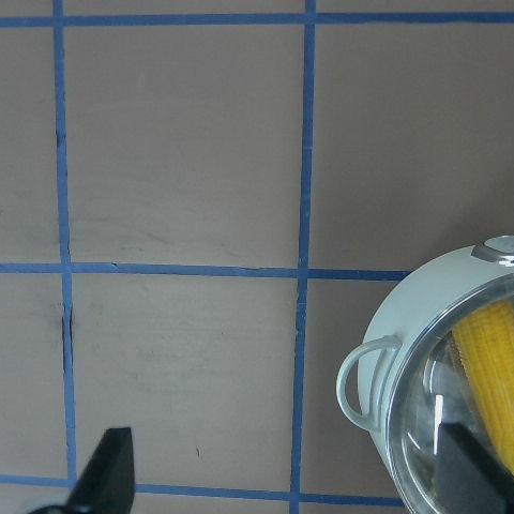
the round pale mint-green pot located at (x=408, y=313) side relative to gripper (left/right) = right
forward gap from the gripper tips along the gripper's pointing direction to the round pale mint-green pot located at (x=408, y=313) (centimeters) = 22.5
